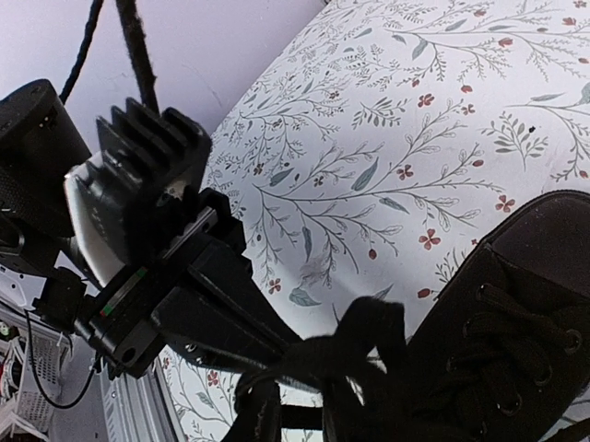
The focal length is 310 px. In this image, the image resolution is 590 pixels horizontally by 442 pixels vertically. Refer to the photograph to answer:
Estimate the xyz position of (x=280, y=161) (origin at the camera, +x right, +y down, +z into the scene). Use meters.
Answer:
(-0.017, -0.065, 0.350)

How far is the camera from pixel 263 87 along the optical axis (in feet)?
1.674

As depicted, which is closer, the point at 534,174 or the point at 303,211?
the point at 534,174

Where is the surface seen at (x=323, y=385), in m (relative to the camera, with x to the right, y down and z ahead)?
(0.008, 0.047, 0.081)

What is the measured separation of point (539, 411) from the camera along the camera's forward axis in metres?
0.076

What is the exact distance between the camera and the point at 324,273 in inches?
9.19

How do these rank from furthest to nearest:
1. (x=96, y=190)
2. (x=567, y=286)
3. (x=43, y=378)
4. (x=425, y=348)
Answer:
(x=43, y=378) > (x=425, y=348) > (x=567, y=286) > (x=96, y=190)

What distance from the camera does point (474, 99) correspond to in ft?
0.705

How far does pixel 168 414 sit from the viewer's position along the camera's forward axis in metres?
0.265

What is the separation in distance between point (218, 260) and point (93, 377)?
497 millimetres

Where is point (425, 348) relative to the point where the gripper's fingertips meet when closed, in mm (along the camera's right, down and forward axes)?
(59, 8, 36)

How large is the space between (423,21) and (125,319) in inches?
16.31

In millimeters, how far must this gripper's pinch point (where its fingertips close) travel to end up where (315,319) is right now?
126

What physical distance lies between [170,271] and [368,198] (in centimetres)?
16.4

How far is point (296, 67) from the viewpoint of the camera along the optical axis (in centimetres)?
46.4

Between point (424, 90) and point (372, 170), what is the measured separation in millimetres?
95

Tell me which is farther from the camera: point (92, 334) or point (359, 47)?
point (359, 47)

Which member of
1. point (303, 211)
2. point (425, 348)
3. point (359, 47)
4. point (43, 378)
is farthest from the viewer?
point (43, 378)

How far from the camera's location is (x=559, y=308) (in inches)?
3.49

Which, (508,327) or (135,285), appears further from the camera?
(135,285)

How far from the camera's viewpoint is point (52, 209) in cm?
13.1

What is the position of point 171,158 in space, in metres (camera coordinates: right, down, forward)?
(-0.030, -0.015, 0.071)

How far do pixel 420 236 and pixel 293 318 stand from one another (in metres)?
0.112

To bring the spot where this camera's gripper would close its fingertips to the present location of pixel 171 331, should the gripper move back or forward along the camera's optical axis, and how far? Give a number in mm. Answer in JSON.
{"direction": "forward", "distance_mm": 22}

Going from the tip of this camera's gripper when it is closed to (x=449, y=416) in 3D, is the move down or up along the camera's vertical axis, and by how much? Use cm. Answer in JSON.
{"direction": "down", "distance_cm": 2.0}

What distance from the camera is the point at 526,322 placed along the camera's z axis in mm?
93

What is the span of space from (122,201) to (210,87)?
60.2 centimetres
